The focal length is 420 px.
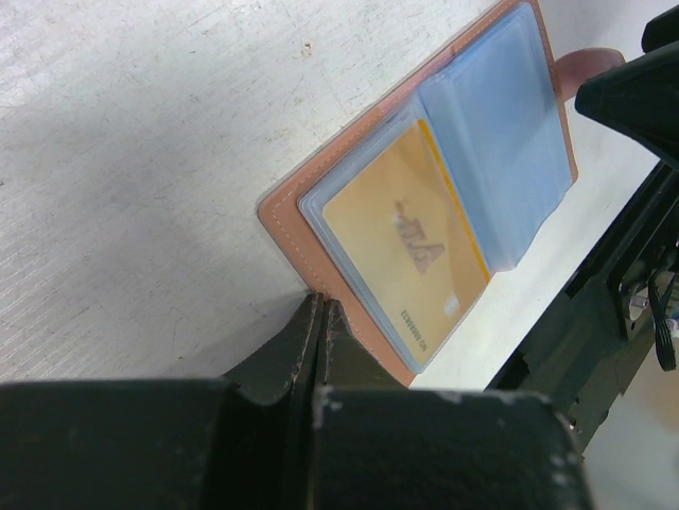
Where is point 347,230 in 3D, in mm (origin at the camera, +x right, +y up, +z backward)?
(4, 10, -145)

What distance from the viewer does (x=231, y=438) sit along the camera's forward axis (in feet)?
0.133

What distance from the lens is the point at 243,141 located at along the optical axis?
4.96 inches

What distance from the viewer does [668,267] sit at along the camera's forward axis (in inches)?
12.47

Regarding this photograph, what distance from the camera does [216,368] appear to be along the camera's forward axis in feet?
0.448

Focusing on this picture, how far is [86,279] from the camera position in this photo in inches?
4.32

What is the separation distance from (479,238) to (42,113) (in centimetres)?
16.1

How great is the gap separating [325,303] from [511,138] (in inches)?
4.44

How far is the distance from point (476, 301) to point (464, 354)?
0.035m

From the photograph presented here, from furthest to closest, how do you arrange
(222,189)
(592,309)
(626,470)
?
(626,470)
(592,309)
(222,189)

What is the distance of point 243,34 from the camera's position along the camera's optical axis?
0.392 feet

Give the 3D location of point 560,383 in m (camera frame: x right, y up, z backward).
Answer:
(0.150, -0.083, -0.278)

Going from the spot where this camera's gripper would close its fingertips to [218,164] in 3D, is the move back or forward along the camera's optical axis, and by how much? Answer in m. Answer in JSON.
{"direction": "back", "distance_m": 0.026}

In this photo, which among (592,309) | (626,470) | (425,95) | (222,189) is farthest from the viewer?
(626,470)

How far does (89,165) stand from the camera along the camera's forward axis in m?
0.105

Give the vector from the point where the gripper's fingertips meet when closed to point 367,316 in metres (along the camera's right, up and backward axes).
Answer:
(0.017, -0.004, -0.010)

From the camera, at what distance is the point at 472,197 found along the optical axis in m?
0.175

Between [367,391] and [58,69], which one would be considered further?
[58,69]

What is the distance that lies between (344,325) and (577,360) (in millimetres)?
245

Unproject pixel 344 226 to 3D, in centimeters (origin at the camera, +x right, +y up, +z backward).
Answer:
(0.2, 1.1, -14.4)

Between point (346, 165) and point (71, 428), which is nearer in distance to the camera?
point (71, 428)

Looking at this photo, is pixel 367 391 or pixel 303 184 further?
pixel 303 184

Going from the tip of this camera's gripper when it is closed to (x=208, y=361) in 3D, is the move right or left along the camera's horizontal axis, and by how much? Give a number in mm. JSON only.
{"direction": "left", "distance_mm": 37}

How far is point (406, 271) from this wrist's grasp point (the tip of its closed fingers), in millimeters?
37

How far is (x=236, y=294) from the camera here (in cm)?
13.5

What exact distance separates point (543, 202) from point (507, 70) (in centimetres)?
6.6

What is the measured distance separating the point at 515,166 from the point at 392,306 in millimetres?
86
